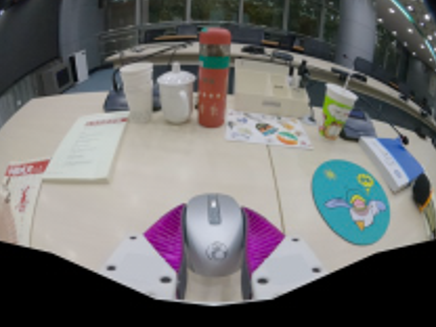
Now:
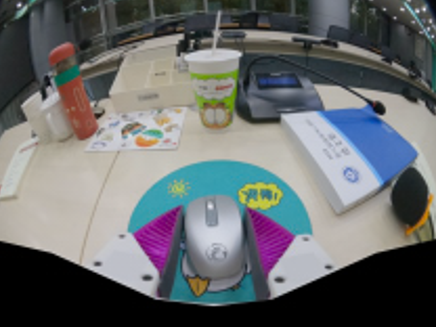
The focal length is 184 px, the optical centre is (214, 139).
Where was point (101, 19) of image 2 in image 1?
[136, 12]
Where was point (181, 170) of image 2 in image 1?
[325, 164]
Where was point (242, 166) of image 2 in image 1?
[353, 165]
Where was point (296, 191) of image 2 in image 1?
[377, 180]
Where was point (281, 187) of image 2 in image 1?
[371, 177]
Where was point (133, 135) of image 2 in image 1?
[271, 133]
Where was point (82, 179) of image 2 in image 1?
[243, 165]
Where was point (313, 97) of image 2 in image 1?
[371, 127]
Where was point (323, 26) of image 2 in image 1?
[350, 56]
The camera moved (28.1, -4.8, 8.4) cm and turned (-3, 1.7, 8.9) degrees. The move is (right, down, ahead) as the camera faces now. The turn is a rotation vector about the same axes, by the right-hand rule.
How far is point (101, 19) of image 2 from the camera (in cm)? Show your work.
In image 1: (136, 12)
Lens distortion: too large to triangulate
Estimated depth ≈ 327.9 cm
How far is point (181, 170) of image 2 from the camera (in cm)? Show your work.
In image 1: (325, 164)
Lens distortion: too large to triangulate
Estimated depth ≈ 26.3 cm
